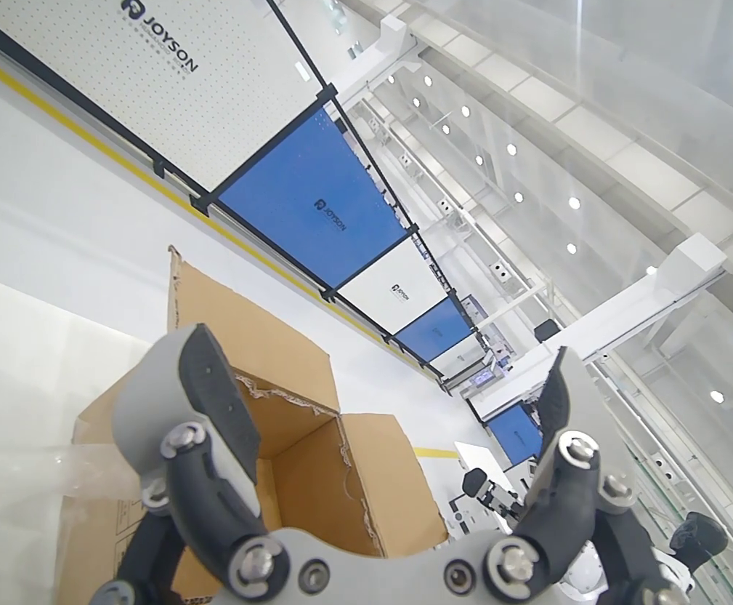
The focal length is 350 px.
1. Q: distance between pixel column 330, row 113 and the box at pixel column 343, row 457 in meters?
2.42m
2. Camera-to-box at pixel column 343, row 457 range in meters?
0.54m
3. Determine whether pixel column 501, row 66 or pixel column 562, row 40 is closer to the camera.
pixel column 562, row 40
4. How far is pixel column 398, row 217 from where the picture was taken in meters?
3.37m
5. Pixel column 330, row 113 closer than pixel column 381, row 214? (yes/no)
yes
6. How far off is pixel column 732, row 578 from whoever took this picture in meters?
5.87m
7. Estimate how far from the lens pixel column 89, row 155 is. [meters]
1.79m
